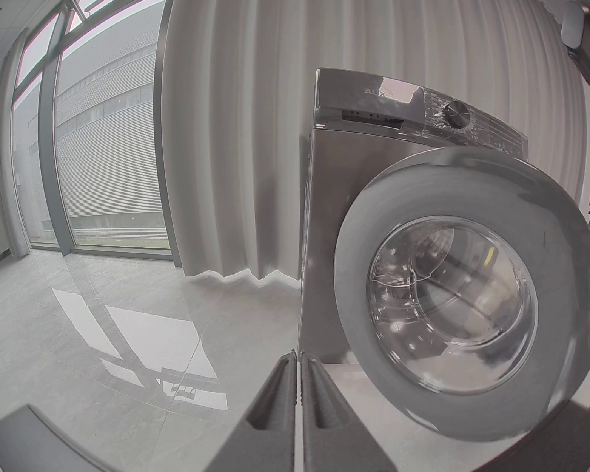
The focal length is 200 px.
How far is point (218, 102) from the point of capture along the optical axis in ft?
2.490

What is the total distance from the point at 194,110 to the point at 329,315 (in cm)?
101.1

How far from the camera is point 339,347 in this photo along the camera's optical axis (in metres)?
0.569

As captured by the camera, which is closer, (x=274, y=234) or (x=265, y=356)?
(x=265, y=356)

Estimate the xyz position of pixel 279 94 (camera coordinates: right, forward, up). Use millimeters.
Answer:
(-70, 775, 636)

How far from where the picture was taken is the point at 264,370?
589 millimetres

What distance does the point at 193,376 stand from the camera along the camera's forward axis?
53.2 centimetres

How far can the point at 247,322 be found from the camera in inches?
31.56

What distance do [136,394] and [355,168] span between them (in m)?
0.925

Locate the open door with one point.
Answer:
[467,293]

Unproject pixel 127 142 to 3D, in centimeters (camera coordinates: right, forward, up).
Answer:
(-103.5, 93.2, 60.6)

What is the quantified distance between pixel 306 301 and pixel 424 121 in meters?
0.496

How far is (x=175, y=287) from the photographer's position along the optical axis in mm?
982

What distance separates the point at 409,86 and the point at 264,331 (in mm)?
905

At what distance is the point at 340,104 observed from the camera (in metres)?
0.319

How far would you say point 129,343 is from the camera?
0.597 meters

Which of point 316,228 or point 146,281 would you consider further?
point 146,281

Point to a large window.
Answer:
(105,112)

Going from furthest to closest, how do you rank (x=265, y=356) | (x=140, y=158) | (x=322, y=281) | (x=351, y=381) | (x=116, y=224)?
(x=116, y=224), (x=140, y=158), (x=265, y=356), (x=351, y=381), (x=322, y=281)
